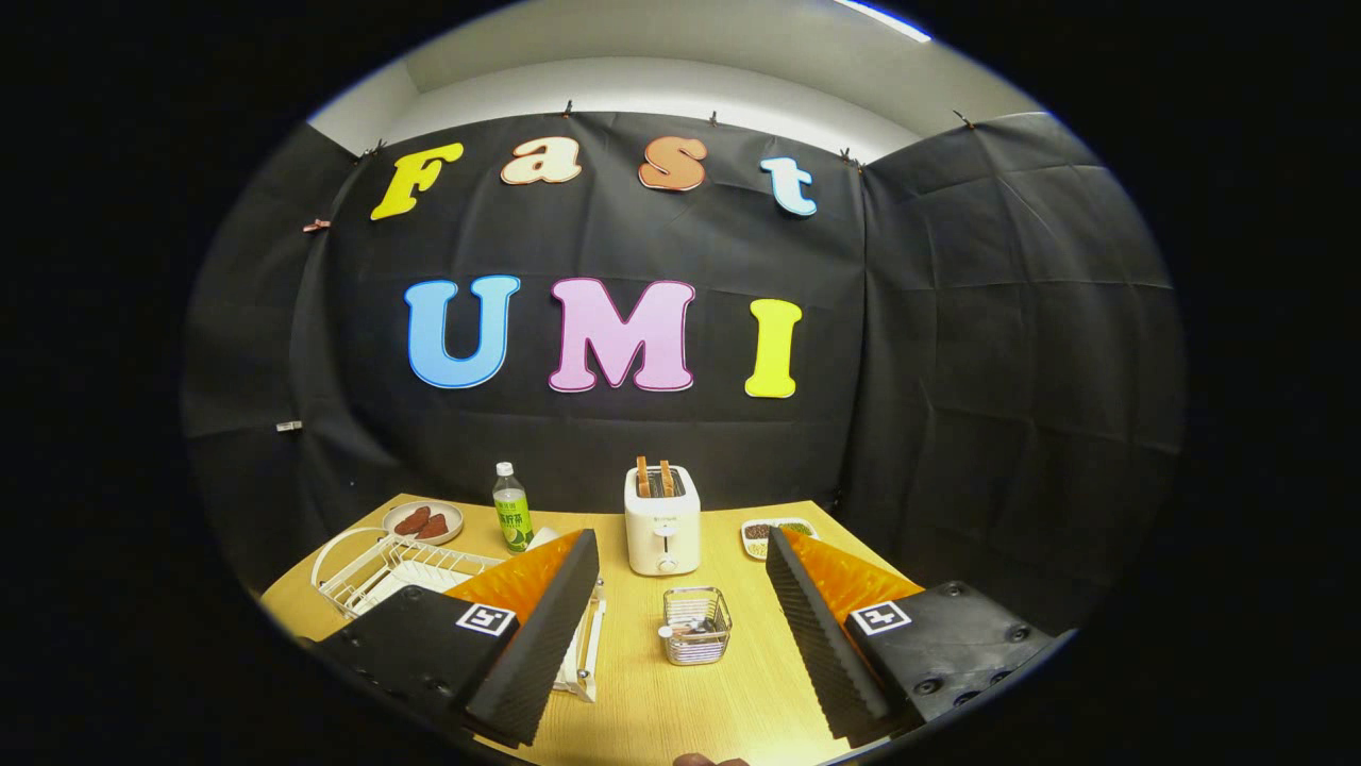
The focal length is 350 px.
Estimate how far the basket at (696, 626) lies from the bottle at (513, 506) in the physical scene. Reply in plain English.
Somewhere around 363 millimetres.
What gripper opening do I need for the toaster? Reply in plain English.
Just about 115 millimetres.
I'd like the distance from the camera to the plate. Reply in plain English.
Roughly 497 millimetres from the viewpoint.
